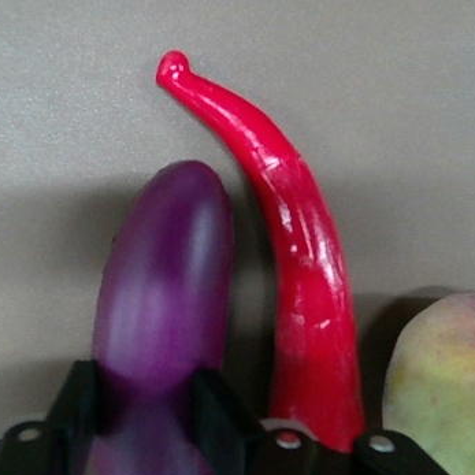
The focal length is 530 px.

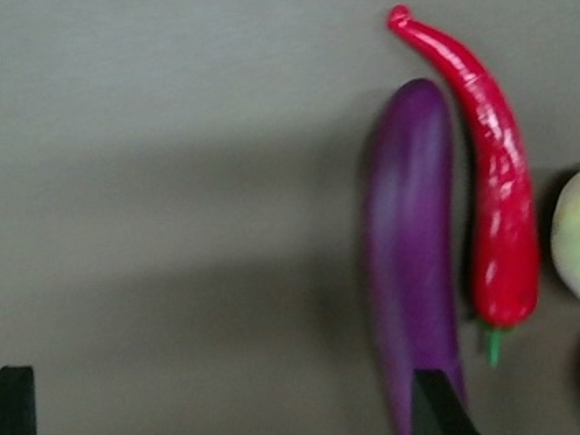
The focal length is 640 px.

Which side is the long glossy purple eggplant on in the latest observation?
right
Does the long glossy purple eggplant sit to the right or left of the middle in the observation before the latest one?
left
